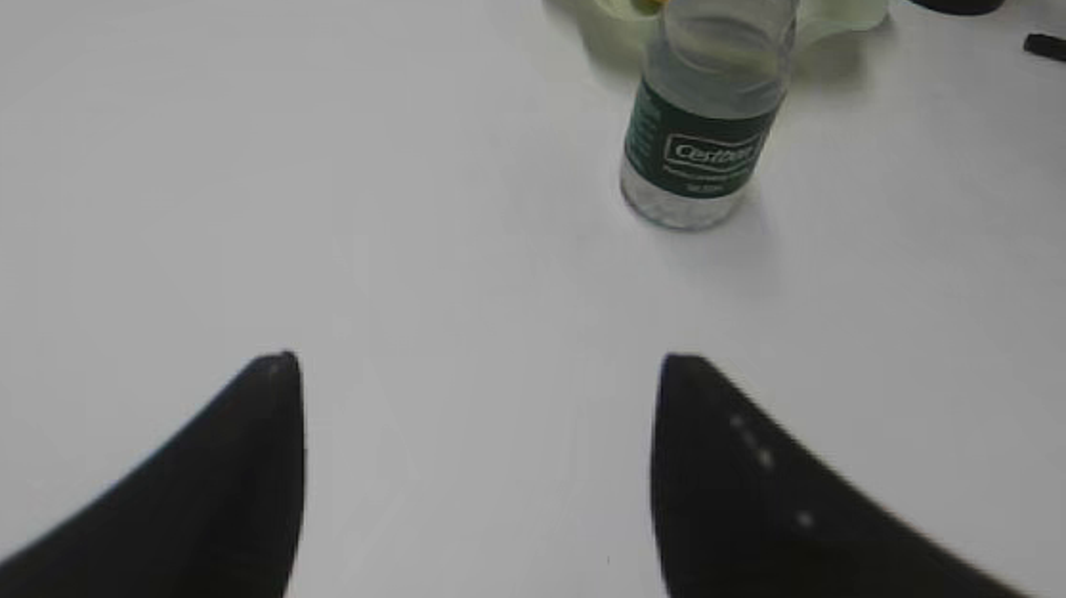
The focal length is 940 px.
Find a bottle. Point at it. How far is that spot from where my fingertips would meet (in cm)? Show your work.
Where the fingertips would meet: pixel (476, 449), depth ≈ 12.0 cm
Bottle: pixel (715, 75), depth ≈ 38.8 cm
Forward = object depth − fingertip depth = 38.8 − 12.0 = 26.8 cm
Right of the fingertips ≈ 10.5 cm
Down from the fingertips ≈ -7.5 cm
Distance = √(forward² + right² + down²) = √(26.8² + 10.5² + (-7.5)²) = 29.7 cm
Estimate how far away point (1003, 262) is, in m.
0.451
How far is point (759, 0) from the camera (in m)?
0.370
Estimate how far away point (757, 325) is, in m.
0.418
